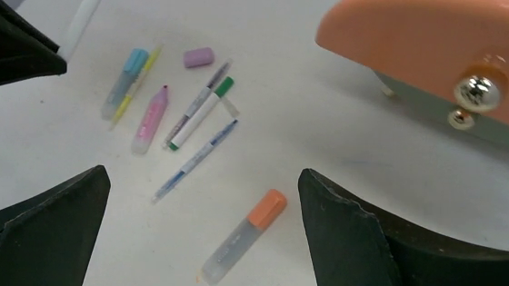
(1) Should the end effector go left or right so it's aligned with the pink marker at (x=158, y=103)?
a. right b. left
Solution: b.
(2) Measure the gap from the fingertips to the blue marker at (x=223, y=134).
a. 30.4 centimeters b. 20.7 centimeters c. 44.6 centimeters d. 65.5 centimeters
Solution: a.
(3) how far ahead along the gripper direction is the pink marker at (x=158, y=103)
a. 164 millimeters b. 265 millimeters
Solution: b.
